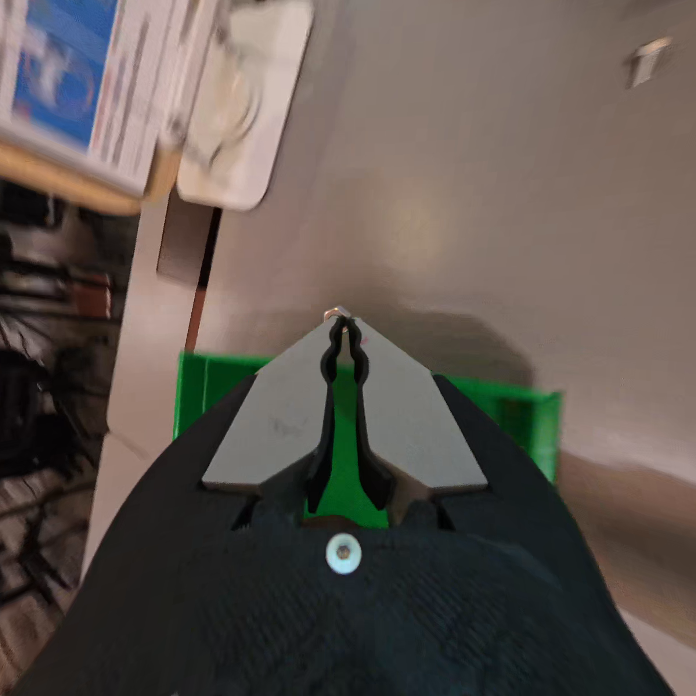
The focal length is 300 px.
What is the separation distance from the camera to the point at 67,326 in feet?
6.904

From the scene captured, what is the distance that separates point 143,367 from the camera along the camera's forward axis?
45.6cm

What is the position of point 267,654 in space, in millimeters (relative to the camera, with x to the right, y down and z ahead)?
(-11, 41, 40)

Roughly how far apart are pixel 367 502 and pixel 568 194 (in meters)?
0.313

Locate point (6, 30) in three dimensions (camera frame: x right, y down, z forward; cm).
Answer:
(-19.9, -18.5, 17.2)

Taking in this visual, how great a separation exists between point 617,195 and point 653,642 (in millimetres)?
312

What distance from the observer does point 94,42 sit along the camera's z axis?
0.195 m

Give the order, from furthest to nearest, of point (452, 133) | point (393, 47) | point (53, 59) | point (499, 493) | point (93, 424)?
point (93, 424) > point (393, 47) > point (452, 133) > point (53, 59) > point (499, 493)

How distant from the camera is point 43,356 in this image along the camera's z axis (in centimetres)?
213.5

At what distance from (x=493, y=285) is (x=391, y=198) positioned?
0.128 m

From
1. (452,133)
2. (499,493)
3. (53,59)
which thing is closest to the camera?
(499,493)

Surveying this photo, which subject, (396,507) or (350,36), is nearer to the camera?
(396,507)

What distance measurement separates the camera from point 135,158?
0.744 feet

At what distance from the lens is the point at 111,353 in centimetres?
188.4

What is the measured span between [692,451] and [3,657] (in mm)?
4817

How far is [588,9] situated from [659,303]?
0.224 metres

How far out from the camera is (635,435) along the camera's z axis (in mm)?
208

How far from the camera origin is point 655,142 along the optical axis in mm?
204

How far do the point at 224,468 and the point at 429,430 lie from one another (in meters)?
0.051

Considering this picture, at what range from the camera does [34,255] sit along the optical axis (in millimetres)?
2308

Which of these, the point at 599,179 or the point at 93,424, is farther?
the point at 93,424

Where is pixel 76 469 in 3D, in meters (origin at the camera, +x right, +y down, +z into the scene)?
(-1.843, 0.827, 2.001)
